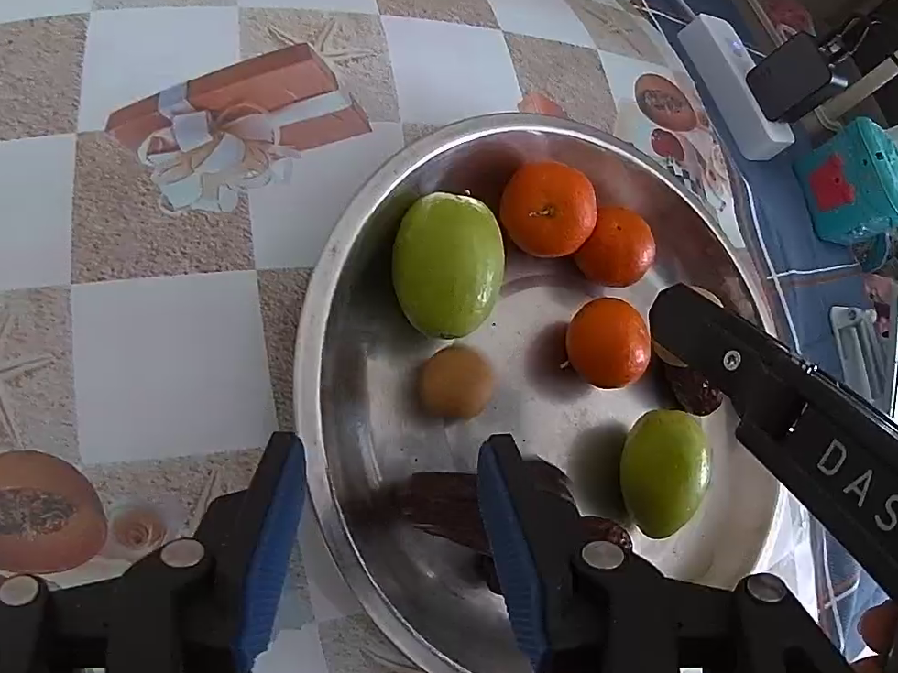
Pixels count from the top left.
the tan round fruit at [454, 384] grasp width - 2.6 cm.
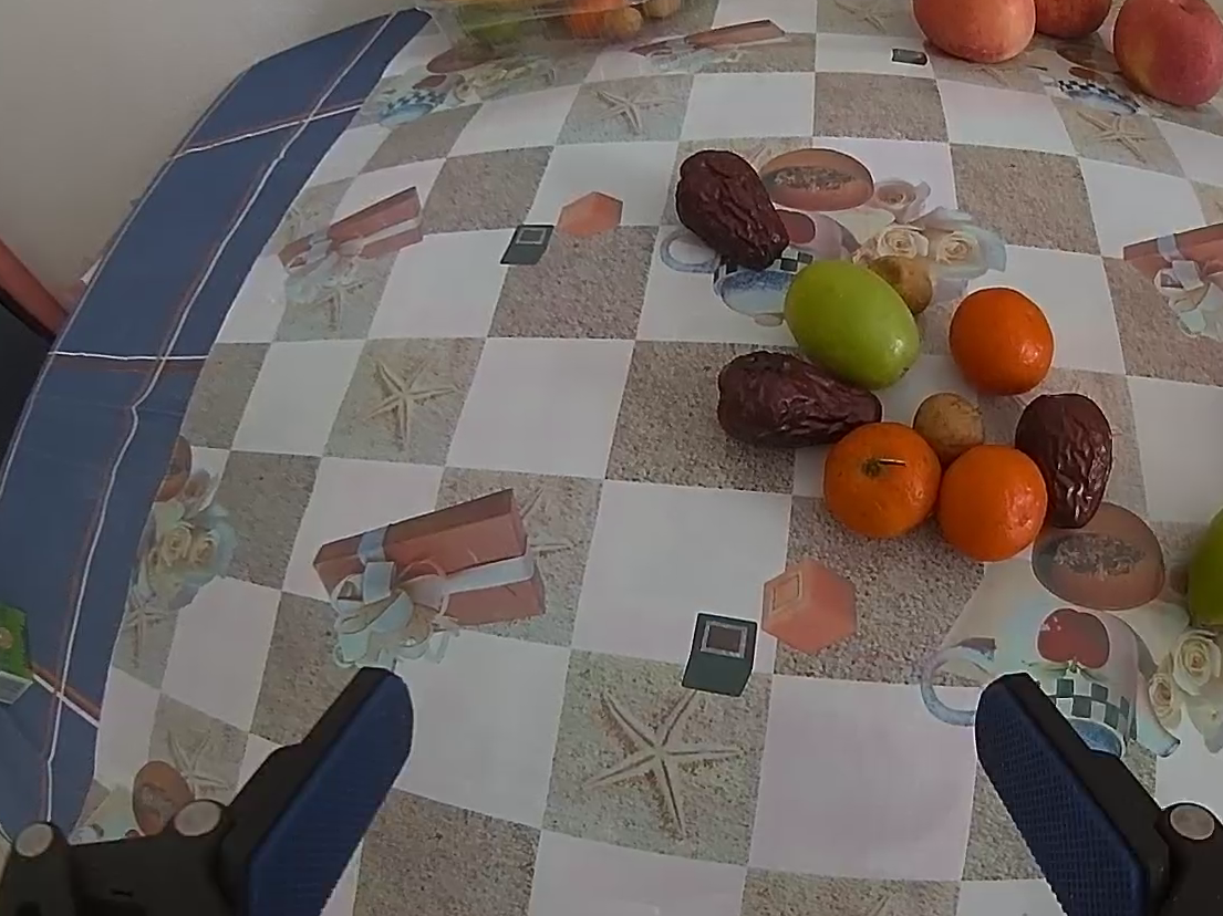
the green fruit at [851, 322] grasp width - 4.9 cm.
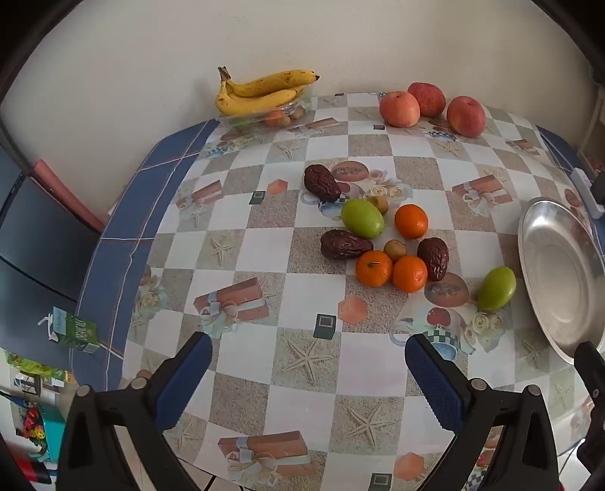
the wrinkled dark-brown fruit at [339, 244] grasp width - 2.9 cm.
